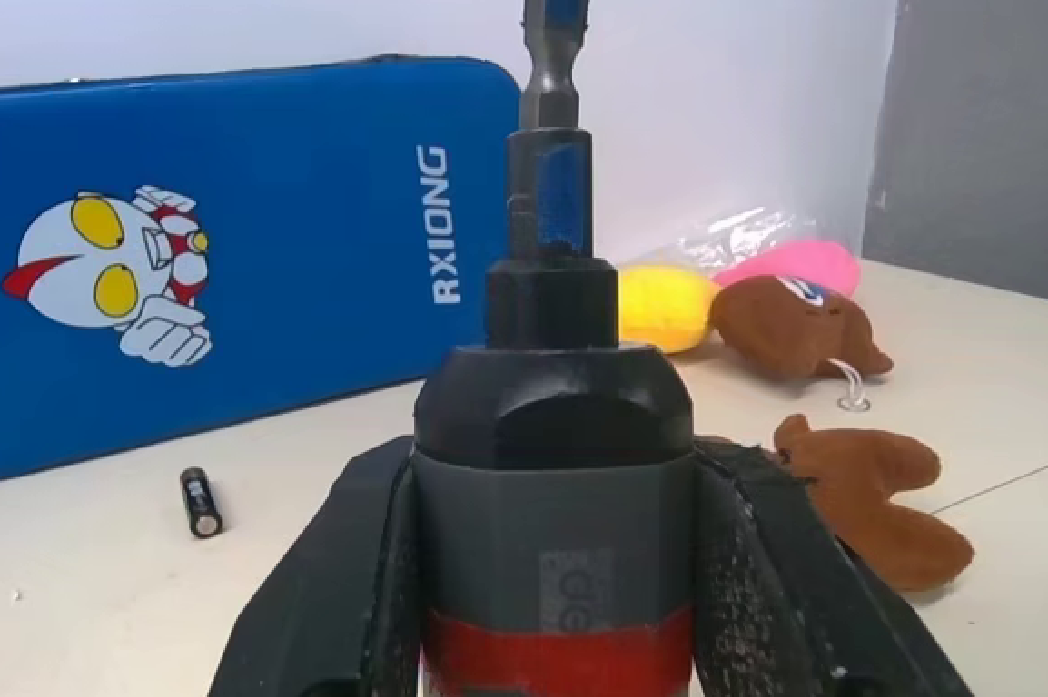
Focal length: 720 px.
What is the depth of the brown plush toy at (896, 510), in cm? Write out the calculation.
Physical span ≈ 6.3 cm
Edge pixels: (837, 430), (950, 581)
Apparent span = √((950 - 837)² + (581 - 430)²) = 189 px
Distance from the camera = focal length × physical span / apparent span = 720 × 6.3 / 189 = 24.0 cm
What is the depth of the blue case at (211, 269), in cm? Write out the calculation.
Physical span ≈ 19.1 cm
Edge pixels: (195, 77), (224, 424)
Apparent span = √((224 - 195)² + (424 - 77)²) = 348 px
Distance from the camera = focal length × physical span / apparent span = 720 × 19.1 / 348 = 39.5 cm
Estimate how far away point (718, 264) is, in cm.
64.6
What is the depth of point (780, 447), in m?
0.293
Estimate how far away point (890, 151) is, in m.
0.764
